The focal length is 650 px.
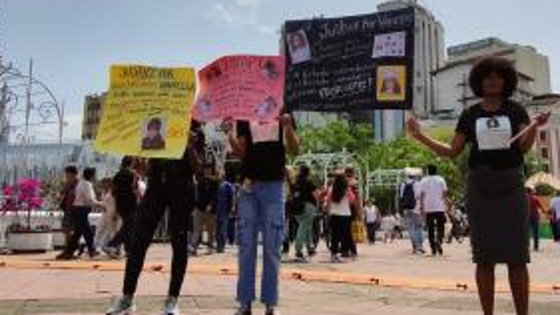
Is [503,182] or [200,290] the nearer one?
[503,182]

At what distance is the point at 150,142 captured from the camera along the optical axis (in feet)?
17.0

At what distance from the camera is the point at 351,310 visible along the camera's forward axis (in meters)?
5.75

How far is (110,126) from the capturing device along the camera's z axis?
5.39 meters

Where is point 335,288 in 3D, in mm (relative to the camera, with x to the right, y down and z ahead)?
(654, 1459, 7532)

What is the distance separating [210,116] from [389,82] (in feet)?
9.96

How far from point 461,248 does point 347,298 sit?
1242 cm

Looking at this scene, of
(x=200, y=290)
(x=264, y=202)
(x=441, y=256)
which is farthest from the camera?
(x=441, y=256)

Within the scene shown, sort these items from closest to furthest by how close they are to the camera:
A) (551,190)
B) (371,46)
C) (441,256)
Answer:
(371,46) → (441,256) → (551,190)

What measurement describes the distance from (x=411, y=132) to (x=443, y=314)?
1.68m

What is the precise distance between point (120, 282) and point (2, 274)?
2.20 metres

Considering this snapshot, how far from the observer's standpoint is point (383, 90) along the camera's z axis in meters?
7.61

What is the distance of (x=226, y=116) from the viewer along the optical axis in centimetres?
513

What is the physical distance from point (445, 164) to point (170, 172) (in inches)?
2384

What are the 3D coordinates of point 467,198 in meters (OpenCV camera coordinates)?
(1.25, 0.26, 4.28)

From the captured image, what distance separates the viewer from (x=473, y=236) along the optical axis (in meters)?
4.21

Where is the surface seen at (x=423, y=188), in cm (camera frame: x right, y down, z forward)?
(310, 64, 1386)

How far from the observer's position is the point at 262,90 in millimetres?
5149

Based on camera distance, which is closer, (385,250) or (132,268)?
(132,268)

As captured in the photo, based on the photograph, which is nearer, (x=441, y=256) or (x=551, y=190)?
(x=441, y=256)

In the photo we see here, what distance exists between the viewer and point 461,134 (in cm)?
439

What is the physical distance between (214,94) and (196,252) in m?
8.67

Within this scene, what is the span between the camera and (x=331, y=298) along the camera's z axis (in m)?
6.62
